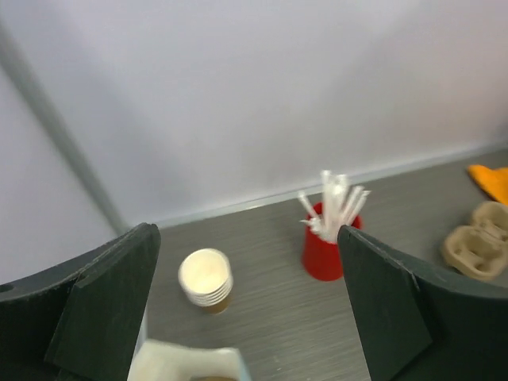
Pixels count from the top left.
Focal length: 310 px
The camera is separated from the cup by 56.0 centimetres.
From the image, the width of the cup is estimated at 9.0 centimetres.
